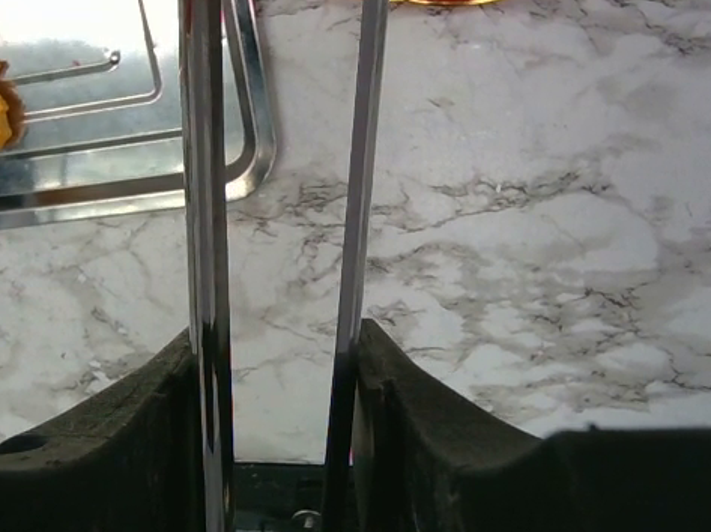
**Question:** how far away is the spot at pixel (405, 227) from the spot at pixel (133, 486)
(Unit: centimetres)
**Answer:** 30.7

**Question:** Does the spot at pixel (695, 380) fall at a range of less than 20 cm from the camera? True or false?
**Answer:** False.

**Question:** Which is at a greater distance from the camera, the spot at pixel (6, 326) or the spot at pixel (292, 149)?
**Answer:** spot at pixel (6, 326)

**Question:** How far would I have to move to get from the spot at pixel (160, 284) to the spot at pixel (6, 326) in a straight line (centimetres)?
**Answer:** 12.6

**Question:** Is the spot at pixel (133, 486) more than 13 cm from where the picture was taken? True or false?
**Answer:** False.

